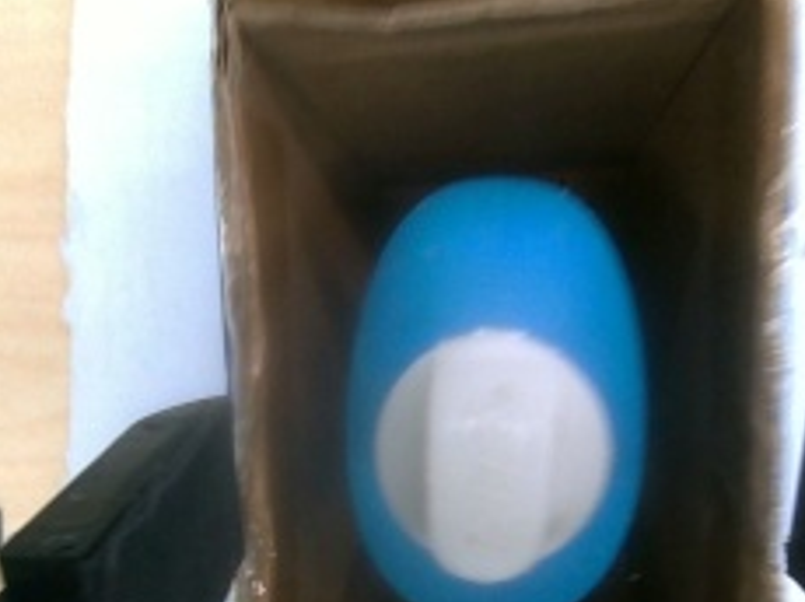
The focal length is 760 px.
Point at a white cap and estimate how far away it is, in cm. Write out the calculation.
Location: (491, 449)
Endpoints: (411, 532), (574, 368)
Size in pixels = √((574 − 411)² + (532 − 368)²) = 231 px
Physical size ≈ 3.2 cm
Distance from the camera = focal length × physical size ÷ size in pixels = 760 × 3.2 ÷ 231 = 10.5 cm
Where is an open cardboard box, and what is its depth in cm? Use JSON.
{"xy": [295, 498], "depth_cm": 15.4}
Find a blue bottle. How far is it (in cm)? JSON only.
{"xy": [502, 288], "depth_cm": 11.5}
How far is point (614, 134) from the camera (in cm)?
21.1
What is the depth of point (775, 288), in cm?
12.9
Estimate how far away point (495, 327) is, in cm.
10.8
